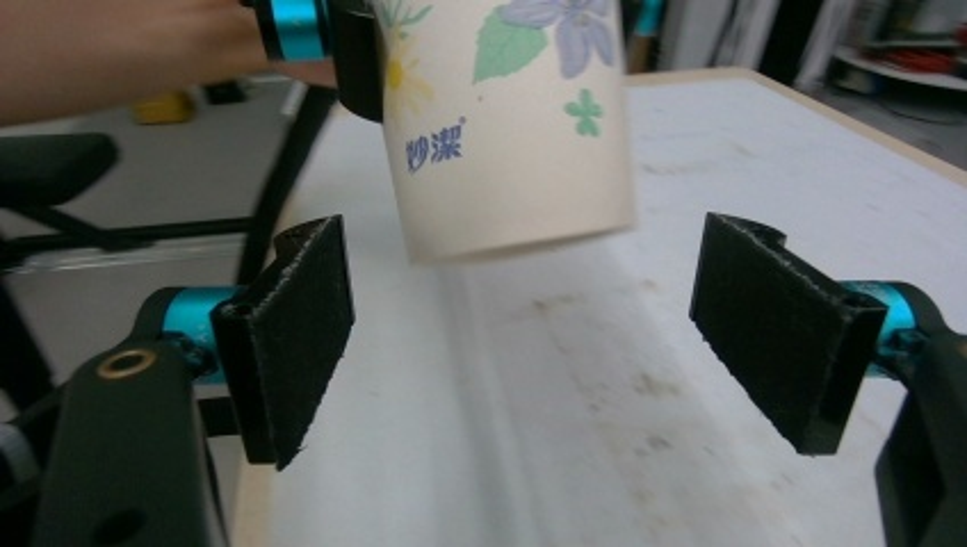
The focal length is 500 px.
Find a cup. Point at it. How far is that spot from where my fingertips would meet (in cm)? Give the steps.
Where the fingertips would meet: at (521, 311), depth ≈ 11.2 cm
Cup: at (484, 42), depth ≈ 9.3 cm
Forward = object depth - fingertip depth = 9.3 - 11.2 = -1.9 cm
Right of the fingertips ≈ -0.8 cm
Down from the fingertips ≈ -5.2 cm
Straight-line distance = √(forward² + right² + down²) = √((-1.9)² + (-0.8)² + (-5.2)²) = 5.6 cm
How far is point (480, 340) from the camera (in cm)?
26.1
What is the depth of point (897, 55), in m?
2.288
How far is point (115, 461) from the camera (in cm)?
5.1
